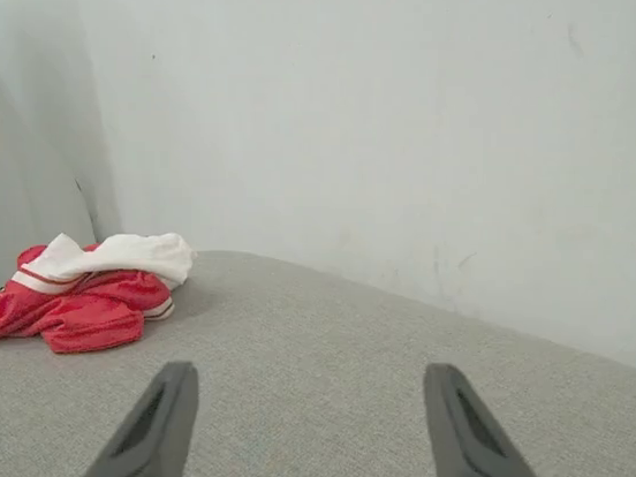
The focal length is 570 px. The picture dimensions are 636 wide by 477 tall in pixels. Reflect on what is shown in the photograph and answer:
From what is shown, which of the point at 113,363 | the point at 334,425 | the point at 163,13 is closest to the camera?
the point at 334,425

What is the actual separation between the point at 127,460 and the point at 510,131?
595mm

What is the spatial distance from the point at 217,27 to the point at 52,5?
1.583 ft

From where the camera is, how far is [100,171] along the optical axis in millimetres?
1212

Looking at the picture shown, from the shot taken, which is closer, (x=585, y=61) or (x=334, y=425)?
(x=334, y=425)

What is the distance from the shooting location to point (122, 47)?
1.040 metres

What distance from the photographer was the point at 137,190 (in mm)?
1133

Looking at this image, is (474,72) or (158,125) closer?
(474,72)

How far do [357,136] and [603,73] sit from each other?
292mm

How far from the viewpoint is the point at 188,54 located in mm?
927

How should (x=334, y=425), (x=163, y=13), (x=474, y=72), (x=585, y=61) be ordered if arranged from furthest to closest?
(x=163, y=13)
(x=474, y=72)
(x=585, y=61)
(x=334, y=425)

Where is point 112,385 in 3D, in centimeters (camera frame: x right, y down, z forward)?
(-14.7, 10.4, 39.2)

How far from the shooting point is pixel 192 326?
1.575 ft

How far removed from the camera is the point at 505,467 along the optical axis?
0.255ft

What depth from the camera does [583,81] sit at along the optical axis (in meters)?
0.556

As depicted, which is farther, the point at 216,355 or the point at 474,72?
the point at 474,72

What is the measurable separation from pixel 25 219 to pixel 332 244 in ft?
2.032

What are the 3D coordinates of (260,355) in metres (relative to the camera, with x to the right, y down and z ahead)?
(-0.043, 0.088, 0.423)

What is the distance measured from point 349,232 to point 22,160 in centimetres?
66.0

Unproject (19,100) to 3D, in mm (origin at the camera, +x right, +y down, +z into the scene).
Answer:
(-688, -312, 1374)

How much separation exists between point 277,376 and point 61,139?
109.1cm

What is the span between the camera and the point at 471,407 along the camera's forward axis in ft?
0.300

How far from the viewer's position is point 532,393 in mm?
368
